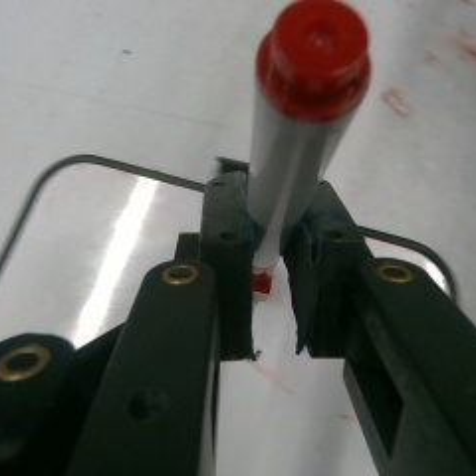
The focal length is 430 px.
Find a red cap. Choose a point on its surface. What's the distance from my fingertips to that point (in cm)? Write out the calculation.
Where the fingertips would meet: at (261, 219), depth: about 10.8 cm
Red cap: at (314, 64), depth: about 4.8 cm
Ahead = object depth - fingertip depth = 4.8 - 10.8 = -6.0 cm
Right of the fingertips: about 0.3 cm
Down from the fingertips: about -1.5 cm
Straight-line distance = sqrt(ahead^2 + right^2 + down^2) = sqrt((-6.0)^2 + 0.3^2 + (-1.5)^2) = 6.2 cm
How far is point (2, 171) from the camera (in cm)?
17.4
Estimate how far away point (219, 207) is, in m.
0.094
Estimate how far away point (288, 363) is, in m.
0.145
